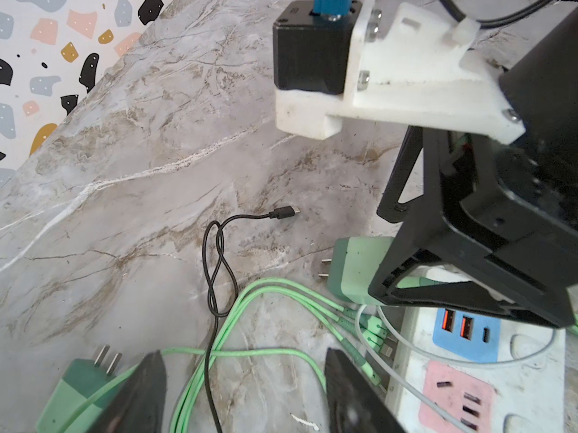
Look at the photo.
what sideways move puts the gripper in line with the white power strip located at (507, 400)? 14.4 cm right
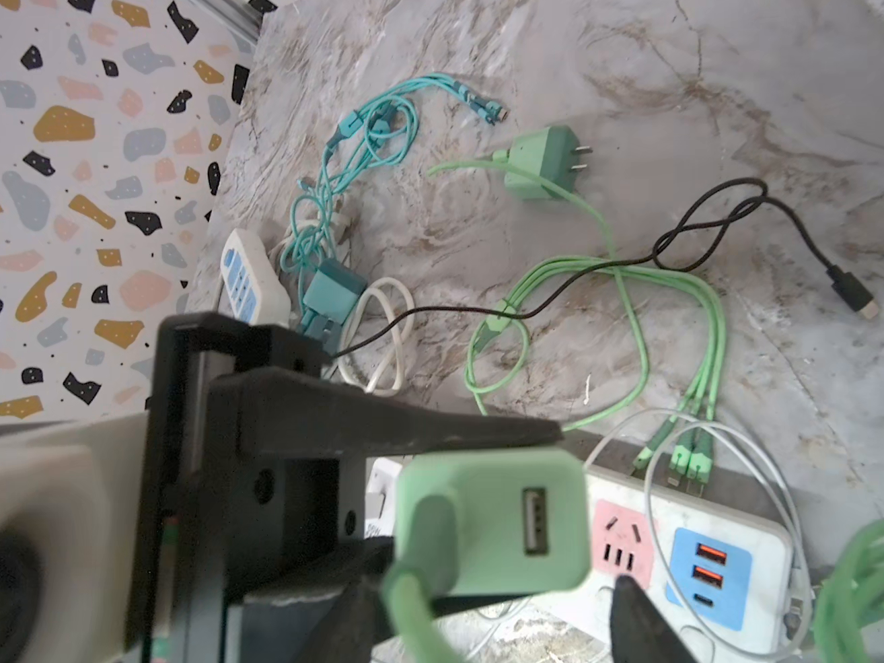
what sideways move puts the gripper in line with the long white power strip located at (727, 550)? 11.0 cm right
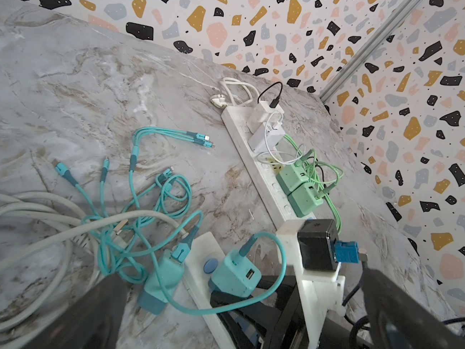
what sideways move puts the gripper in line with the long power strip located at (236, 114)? 1.8 cm left
